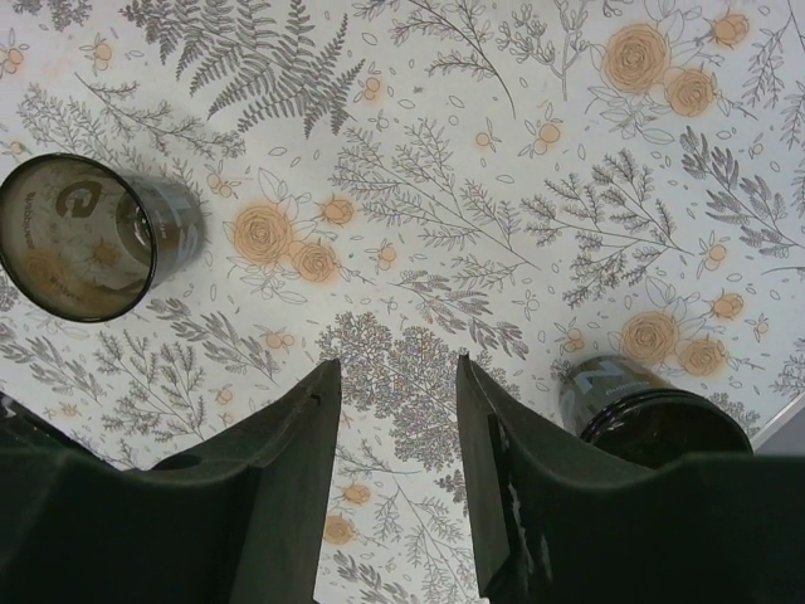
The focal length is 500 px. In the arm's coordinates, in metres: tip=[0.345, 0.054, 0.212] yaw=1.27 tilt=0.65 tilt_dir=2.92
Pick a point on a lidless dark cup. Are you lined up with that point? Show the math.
Lidless dark cup: pixel (93, 233)
Going straight down, the gripper lands at: (418, 270)
Error right in the image ≈ -0.221 m
Error up in the image ≈ 0.025 m
Image right, in the arm's axes = (cos(yaw), sin(yaw)) = (cos(1.27), sin(1.27)) = (0.296, 0.955)
Image up, in the arm's axes = (-sin(yaw), cos(yaw)) = (-0.955, 0.296)
Move = error right · image right + error up · image up = -0.221 · (0.296, 0.955) + 0.025 · (-0.955, 0.296) = (-0.089, -0.204) m
Target = tip + move = (0.345, 0.054) + (-0.089, -0.204) = (0.256, -0.150) m
Length of the move = √((-0.089)² + (-0.204)²) = 0.223 m
Lined up (within 0.02 m)? 0.223 ≥ 0.02, so no
